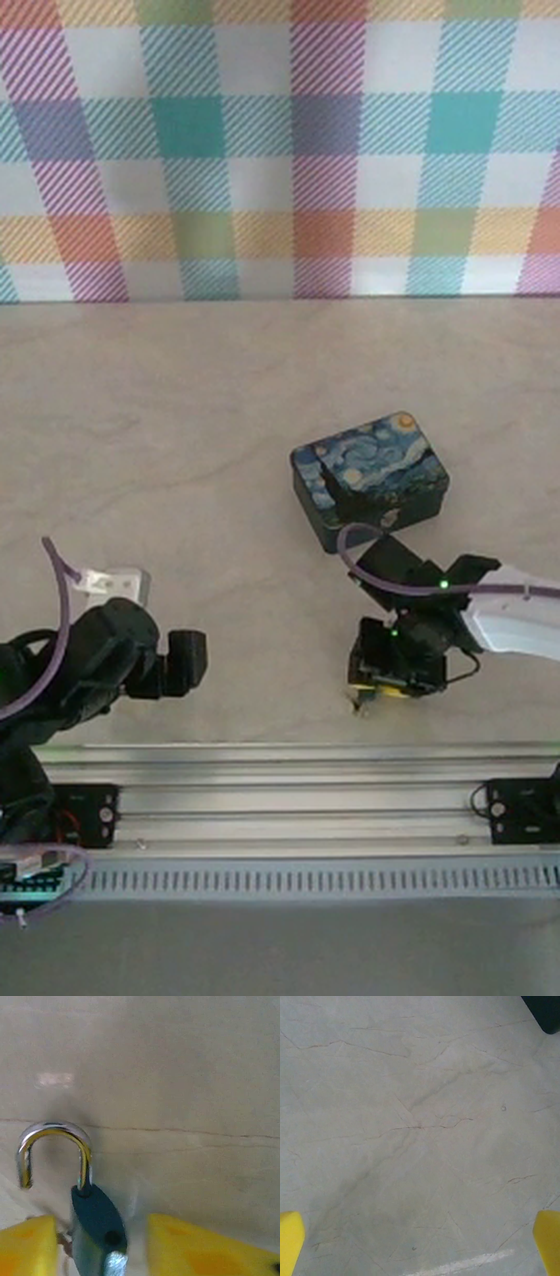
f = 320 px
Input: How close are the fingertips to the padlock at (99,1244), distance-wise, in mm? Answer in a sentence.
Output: Distance from the claw tips to the padlock at (99,1244) is estimated at 10 mm.
